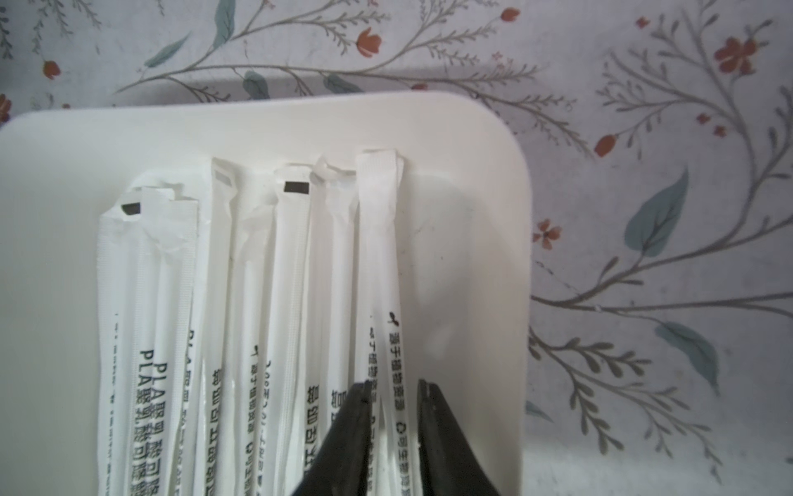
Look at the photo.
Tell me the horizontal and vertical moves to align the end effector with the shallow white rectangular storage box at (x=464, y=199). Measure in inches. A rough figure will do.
right 1 inch, then up 2 inches
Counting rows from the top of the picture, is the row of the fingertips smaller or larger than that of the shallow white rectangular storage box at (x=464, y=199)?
larger
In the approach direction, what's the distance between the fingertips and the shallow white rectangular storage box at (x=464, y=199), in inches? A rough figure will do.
2 inches
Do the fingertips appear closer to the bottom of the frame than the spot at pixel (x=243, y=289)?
yes
